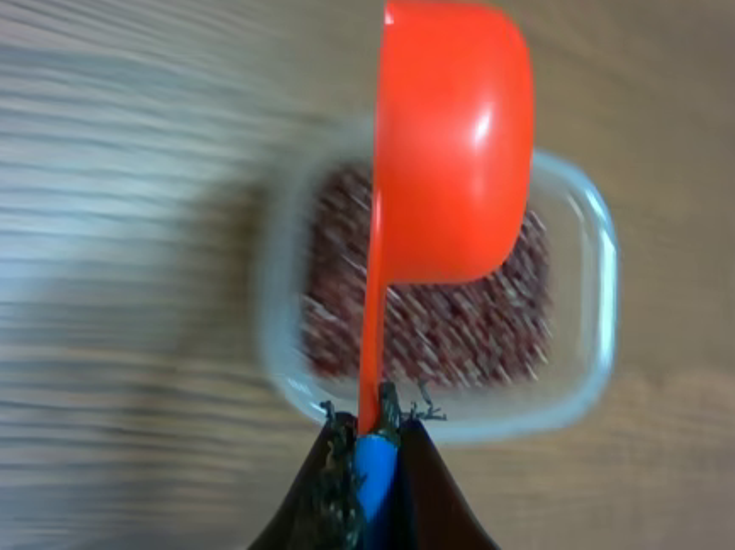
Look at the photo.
<question>what sideways move puts the gripper in line with the scoop in millimeters? Use signs: + is right.</question>
<answer>13</answer>
<question>How far do the fingertips need to slide left or right to match up with the bowl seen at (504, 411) in millimeters? Positive means right.</question>
<answer>46</answer>
<question>if the hand moves 80 mm straight ahead, does it still fall short of the bowl</question>
<answer>Yes</answer>
<question>Would the gripper still be short of the scoop after advancing 68 mm in the direction it points?</question>
<answer>No</answer>
